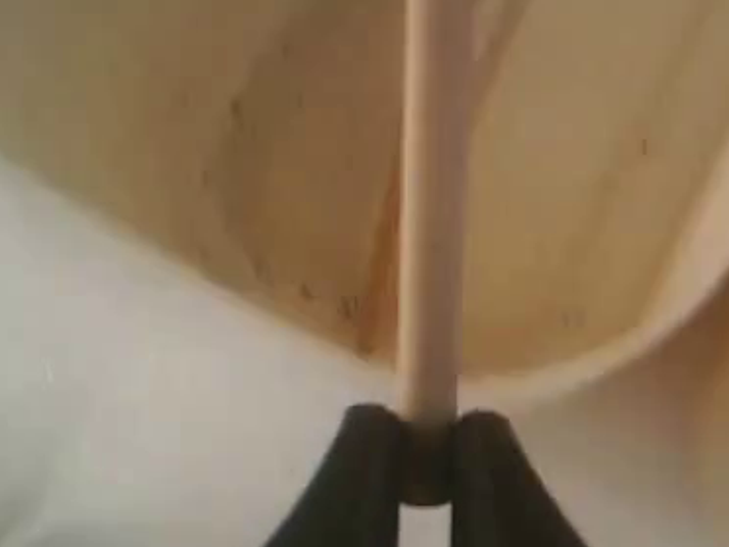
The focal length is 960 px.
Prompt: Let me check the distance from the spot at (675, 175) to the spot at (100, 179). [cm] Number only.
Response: 19.1

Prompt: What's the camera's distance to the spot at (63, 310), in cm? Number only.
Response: 32.9

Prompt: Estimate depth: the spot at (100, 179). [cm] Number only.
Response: 33.7

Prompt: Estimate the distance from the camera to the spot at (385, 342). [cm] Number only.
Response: 30.3

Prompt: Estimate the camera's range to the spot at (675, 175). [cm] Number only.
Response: 30.4

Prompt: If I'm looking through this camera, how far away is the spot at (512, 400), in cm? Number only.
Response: 29.5

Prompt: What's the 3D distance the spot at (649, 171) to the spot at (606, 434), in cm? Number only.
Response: 8.5

